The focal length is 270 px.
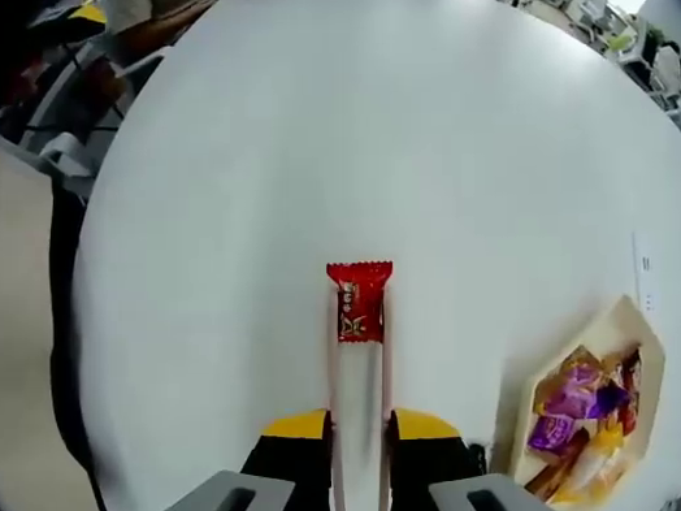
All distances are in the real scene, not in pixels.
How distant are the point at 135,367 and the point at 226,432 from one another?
0.09m

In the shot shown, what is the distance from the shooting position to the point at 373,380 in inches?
5.84

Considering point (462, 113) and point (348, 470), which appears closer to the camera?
point (348, 470)

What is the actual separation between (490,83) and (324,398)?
0.30 m

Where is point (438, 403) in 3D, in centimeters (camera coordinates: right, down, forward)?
(5.9, 9.0, 14.2)

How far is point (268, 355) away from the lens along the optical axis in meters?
0.15

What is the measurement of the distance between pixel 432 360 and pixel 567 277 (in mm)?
127

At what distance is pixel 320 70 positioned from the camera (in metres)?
0.21

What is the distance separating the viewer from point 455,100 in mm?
195

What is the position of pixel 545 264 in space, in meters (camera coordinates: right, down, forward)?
(0.147, 0.003, 0.159)

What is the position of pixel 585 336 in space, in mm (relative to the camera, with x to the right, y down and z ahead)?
(180, 55, 136)

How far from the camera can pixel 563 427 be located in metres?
0.11

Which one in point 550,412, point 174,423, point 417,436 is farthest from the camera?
point 174,423

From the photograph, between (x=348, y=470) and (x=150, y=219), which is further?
(x=150, y=219)

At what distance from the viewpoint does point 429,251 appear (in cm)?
16.5

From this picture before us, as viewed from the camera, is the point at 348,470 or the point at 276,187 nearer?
the point at 348,470

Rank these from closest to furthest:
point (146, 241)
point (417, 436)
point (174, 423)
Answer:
point (417, 436) < point (174, 423) < point (146, 241)

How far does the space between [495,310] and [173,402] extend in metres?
0.23

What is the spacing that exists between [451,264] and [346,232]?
0.226ft

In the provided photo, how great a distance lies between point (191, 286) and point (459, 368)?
182mm

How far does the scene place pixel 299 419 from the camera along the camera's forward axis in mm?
87

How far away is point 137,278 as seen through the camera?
6.74 inches

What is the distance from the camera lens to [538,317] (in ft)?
0.49
